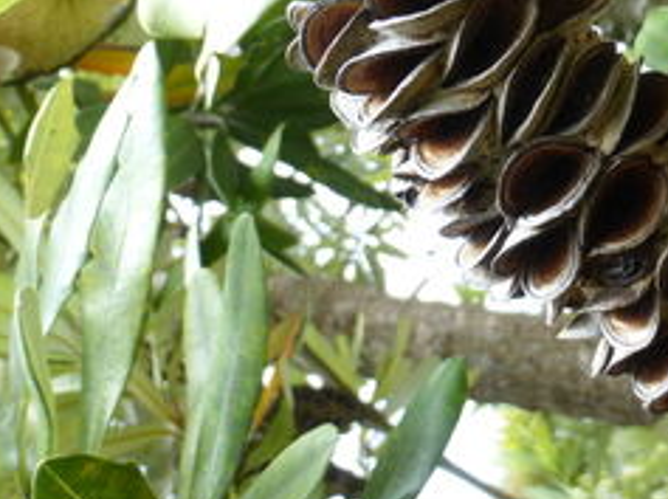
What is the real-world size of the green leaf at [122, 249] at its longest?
Judging from the image, the green leaf at [122, 249] is about 10 centimetres long.
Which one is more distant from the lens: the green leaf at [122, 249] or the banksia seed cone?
Between the green leaf at [122, 249] and the banksia seed cone, the one lying at greater depth is the green leaf.
